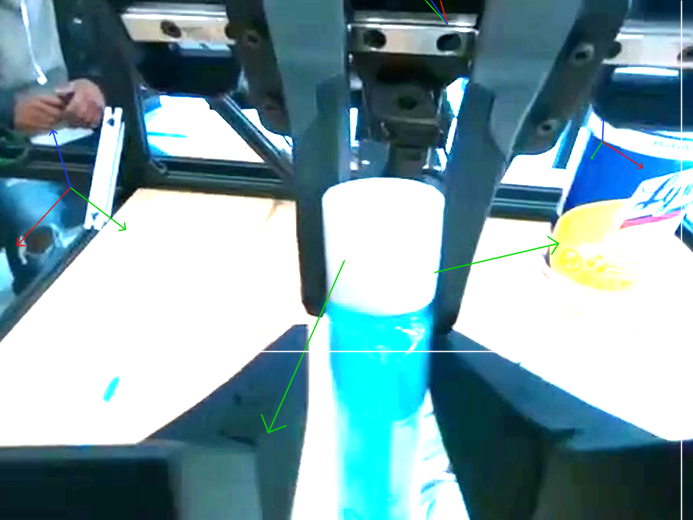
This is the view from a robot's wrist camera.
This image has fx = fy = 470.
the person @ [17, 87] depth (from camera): 42 inches
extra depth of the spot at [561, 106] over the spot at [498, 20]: 1 inch
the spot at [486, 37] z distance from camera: 4 inches
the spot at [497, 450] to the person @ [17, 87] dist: 53 inches
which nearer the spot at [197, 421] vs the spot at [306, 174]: the spot at [197, 421]
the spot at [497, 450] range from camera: 3 inches
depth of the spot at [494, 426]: 3 inches
